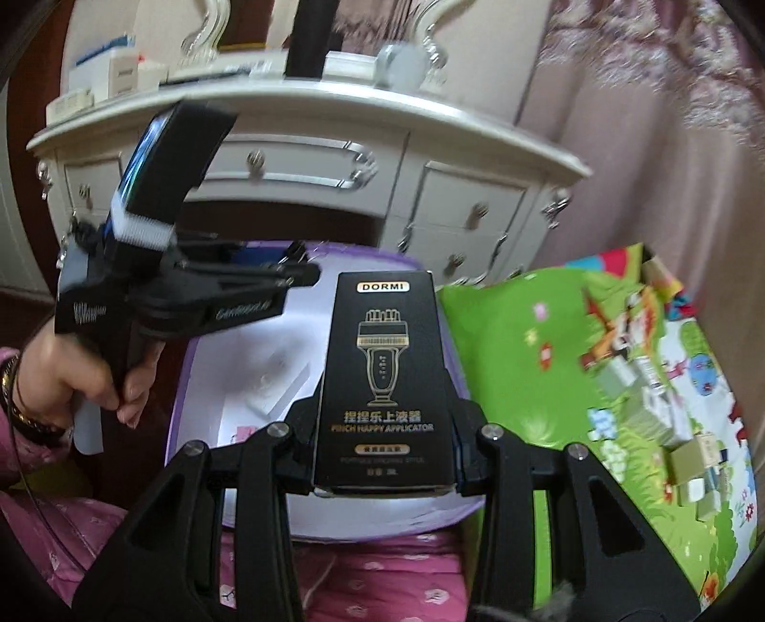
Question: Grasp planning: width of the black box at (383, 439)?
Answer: 1.5 in

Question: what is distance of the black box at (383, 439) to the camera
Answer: 3.1 in

